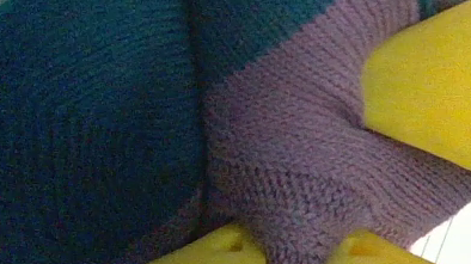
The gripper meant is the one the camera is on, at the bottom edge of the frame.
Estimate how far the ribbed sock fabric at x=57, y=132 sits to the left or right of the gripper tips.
0.037 metres to the left
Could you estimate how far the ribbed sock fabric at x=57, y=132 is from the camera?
About 0.073 metres
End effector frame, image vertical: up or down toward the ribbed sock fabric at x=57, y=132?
Up
